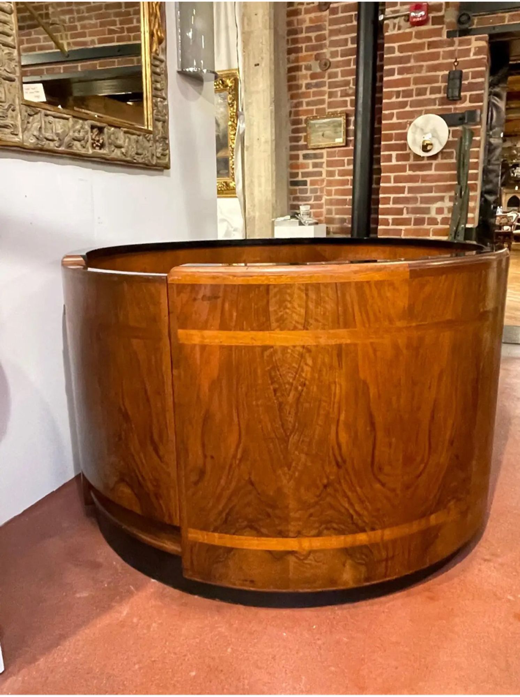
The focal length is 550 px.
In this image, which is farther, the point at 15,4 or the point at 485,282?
the point at 15,4

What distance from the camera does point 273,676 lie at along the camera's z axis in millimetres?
1139

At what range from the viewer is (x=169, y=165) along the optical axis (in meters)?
2.47

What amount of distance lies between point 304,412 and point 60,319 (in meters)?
1.09

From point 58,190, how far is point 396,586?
63.0 inches

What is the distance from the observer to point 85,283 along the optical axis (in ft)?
4.58

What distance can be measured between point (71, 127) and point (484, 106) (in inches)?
132

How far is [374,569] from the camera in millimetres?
1341

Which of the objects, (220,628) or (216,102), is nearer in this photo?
(220,628)

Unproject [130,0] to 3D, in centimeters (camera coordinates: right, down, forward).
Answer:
(-51, -137, 217)

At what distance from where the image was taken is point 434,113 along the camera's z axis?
161 inches

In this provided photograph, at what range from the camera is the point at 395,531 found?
1336 millimetres

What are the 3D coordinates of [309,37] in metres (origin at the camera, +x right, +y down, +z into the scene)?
(0.42, -2.63, 4.66)

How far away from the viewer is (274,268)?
1.17 meters

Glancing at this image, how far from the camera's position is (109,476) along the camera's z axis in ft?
4.88

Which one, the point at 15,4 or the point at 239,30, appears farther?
the point at 239,30

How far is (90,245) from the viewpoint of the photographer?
2.06m

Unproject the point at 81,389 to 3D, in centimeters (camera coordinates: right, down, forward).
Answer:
(-50, 11, 154)

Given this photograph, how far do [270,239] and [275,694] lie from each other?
5.94 feet

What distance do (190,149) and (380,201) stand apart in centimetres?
220

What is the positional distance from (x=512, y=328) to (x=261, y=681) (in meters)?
3.65

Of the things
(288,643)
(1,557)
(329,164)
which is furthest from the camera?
(329,164)

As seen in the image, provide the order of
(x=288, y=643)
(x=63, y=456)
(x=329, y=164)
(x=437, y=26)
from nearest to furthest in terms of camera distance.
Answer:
(x=288, y=643)
(x=63, y=456)
(x=437, y=26)
(x=329, y=164)
